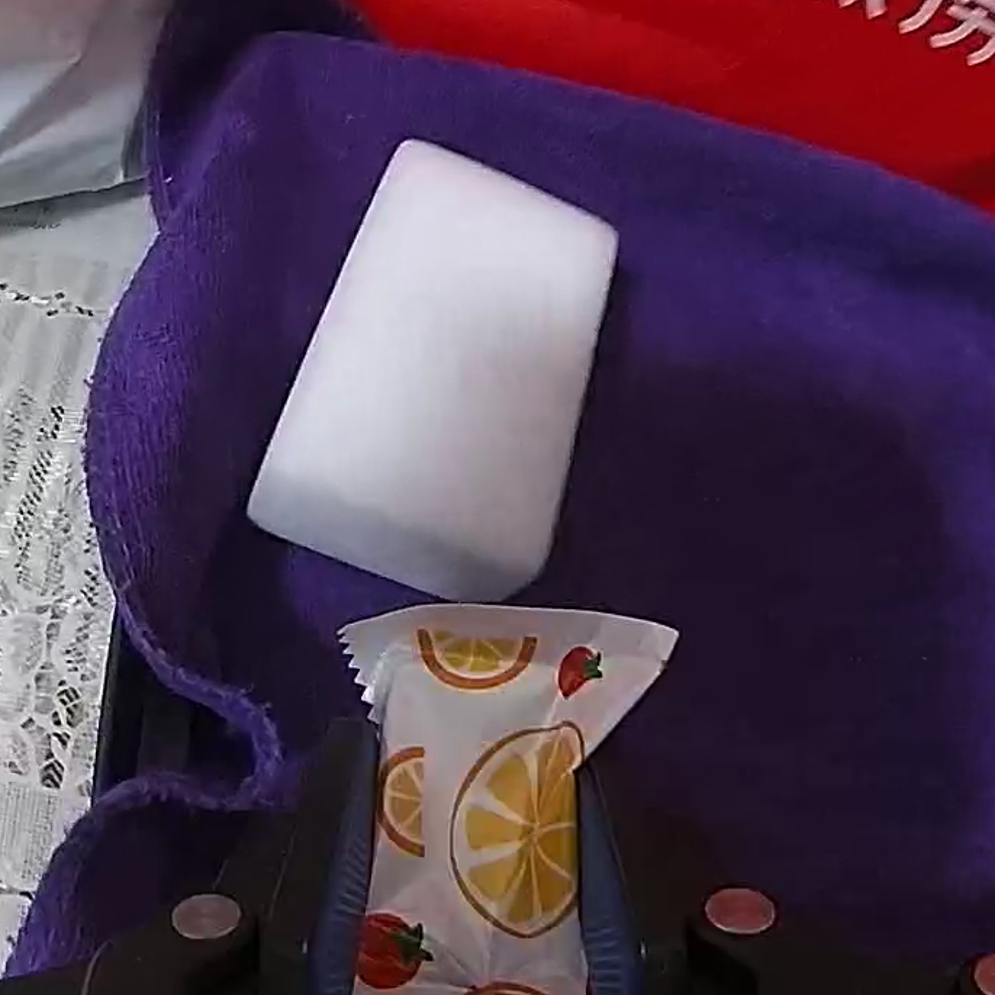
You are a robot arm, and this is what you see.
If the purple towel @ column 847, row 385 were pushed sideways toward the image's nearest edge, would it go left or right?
right
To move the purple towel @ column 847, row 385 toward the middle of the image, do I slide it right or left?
left
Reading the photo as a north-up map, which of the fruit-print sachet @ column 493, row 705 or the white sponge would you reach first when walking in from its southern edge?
the fruit-print sachet
